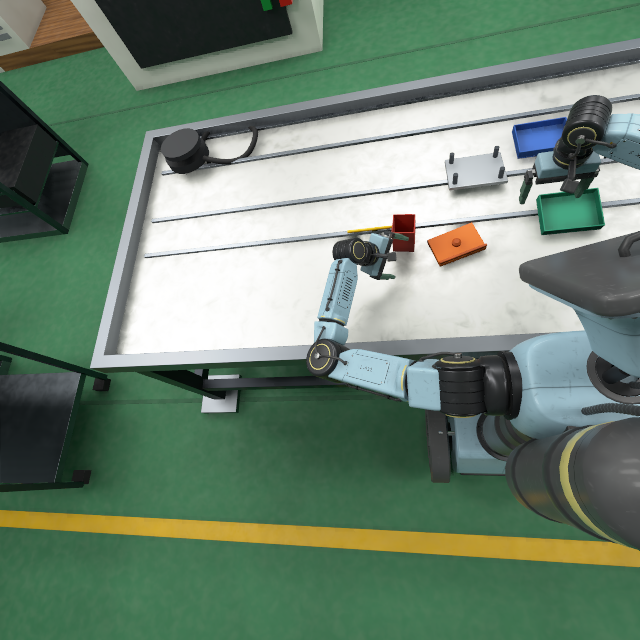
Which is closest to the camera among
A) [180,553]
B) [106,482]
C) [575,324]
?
[575,324]

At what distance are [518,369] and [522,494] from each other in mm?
236

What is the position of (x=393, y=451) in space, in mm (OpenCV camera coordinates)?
(342, 613, 1786)

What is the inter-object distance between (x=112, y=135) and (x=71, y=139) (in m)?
0.409

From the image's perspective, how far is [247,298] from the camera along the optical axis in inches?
51.81

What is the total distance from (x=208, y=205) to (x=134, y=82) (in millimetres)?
2482

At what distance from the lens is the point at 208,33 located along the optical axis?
9.049ft

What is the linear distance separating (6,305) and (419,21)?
3561 millimetres

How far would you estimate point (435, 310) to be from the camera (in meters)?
1.154

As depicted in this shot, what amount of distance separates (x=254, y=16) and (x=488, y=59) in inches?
63.33

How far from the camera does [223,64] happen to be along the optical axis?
3.000m

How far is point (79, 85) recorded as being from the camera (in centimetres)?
344.8

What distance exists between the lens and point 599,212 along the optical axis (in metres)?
1.123

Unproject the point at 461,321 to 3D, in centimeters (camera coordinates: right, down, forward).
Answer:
(41.5, 0.4, 112.5)

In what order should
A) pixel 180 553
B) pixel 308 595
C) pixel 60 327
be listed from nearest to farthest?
pixel 308 595, pixel 180 553, pixel 60 327

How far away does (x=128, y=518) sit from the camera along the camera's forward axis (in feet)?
6.371

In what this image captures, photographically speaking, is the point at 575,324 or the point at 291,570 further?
the point at 291,570

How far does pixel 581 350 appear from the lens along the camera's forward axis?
630 millimetres

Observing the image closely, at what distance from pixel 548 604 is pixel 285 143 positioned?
6.778 feet

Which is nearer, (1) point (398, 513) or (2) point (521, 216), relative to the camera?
(2) point (521, 216)

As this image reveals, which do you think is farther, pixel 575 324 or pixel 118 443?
pixel 118 443

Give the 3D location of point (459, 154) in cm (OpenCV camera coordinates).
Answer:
(48.5, -57.6, 133.4)

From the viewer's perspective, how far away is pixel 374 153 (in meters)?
1.418
